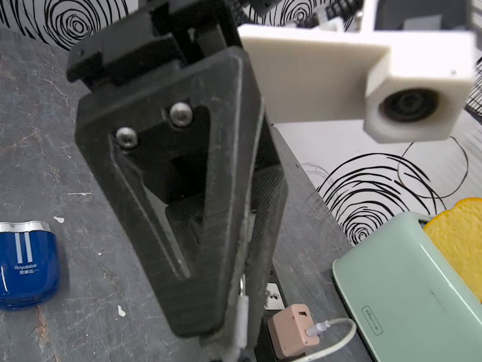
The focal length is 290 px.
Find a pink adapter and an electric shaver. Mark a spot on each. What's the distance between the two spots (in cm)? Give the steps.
Pink adapter: pixel (291, 330), depth ~ 29.7 cm
Electric shaver: pixel (19, 265), depth ~ 23.2 cm
Gap across the image ~ 24.6 cm
Depth gap = 29.7 - 23.2 = 6.5 cm
Straight-line distance = sqrt(gap across the image**2 + depth gap**2) = sqrt(24.6**2 + 6.5**2) = 25.4 cm
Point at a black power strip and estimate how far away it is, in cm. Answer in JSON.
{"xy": [266, 360], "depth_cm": 31.8}
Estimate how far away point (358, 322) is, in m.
0.439
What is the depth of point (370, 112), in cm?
11.1
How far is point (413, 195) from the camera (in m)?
0.582
